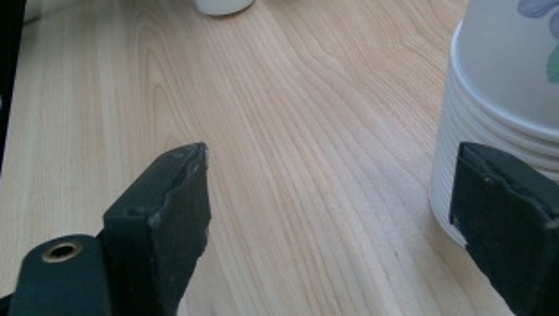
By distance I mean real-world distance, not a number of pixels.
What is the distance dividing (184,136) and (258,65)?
0.254 ft

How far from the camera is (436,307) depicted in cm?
16.8

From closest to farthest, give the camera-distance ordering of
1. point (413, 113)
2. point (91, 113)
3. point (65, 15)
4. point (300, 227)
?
1. point (300, 227)
2. point (413, 113)
3. point (91, 113)
4. point (65, 15)

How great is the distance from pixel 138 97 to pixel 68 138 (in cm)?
5.8

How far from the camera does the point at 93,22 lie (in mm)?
387

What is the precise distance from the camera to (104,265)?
6.7 centimetres

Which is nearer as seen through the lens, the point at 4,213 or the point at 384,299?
the point at 384,299

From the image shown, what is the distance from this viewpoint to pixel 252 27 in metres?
0.322

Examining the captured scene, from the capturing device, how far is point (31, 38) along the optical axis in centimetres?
39.8

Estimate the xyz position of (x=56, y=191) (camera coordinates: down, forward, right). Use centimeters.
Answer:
(2.2, 26.5, -14.8)

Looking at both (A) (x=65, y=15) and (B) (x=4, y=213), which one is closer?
(B) (x=4, y=213)

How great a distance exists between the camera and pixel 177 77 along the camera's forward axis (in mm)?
305

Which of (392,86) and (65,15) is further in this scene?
(65,15)

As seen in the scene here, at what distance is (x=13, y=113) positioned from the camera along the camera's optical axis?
0.332 m

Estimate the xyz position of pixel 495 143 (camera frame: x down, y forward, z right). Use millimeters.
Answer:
(-4, 112, 65)

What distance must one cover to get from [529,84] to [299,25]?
0.765 feet

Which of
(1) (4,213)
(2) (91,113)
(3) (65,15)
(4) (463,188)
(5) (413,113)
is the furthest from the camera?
(3) (65,15)

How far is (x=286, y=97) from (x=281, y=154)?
48 millimetres

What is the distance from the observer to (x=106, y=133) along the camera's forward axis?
11.32 inches

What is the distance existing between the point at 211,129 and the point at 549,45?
0.680ft

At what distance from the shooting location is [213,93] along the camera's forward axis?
285 mm

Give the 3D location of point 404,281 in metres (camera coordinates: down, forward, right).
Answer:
(0.057, 0.178, 0.058)

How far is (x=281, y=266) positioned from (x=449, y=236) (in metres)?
0.084
